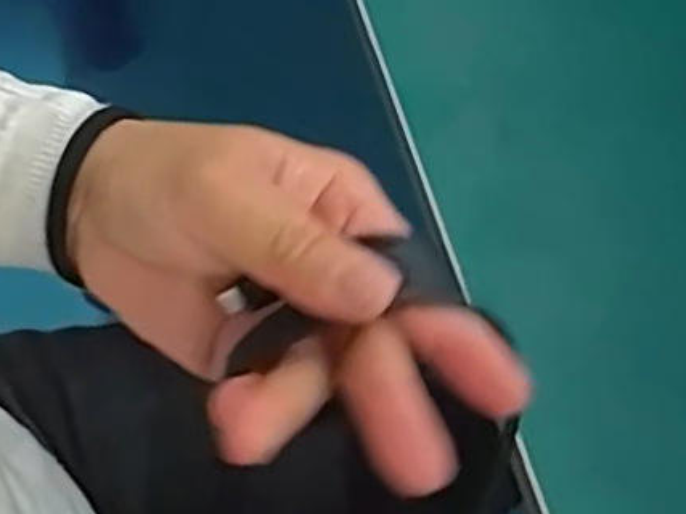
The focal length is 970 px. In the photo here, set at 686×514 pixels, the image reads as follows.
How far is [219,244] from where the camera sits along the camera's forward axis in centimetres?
25.6

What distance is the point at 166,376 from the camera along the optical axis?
0.504 metres

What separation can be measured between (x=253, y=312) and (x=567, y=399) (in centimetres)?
16.1

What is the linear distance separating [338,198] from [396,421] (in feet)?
0.208

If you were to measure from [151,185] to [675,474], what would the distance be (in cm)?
22.5

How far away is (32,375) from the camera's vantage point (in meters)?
0.487

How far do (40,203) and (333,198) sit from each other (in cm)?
9.7

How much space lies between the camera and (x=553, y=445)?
0.382 m

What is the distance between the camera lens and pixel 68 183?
0.294 meters

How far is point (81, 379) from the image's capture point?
0.493 metres

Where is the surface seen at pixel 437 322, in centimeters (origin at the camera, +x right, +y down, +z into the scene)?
(2.3, 1.6, 25.2)

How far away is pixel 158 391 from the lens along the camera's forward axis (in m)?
0.501

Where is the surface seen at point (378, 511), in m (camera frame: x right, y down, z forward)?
(0.016, 0.129, 0.518)

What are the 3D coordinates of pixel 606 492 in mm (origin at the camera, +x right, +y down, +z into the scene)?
(93, 83, 373)

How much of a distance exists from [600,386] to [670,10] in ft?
0.552

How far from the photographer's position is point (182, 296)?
0.284 meters

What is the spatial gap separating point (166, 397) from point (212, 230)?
0.866 feet

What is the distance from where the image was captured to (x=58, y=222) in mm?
297
